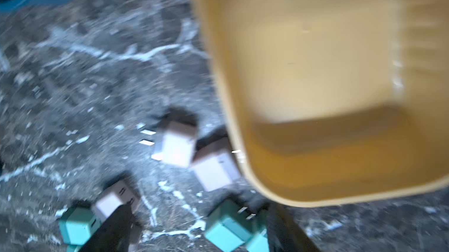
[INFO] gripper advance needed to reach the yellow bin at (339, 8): 13 centimetres
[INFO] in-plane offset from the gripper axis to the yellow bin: 12 centimetres to the right, 8 centimetres up
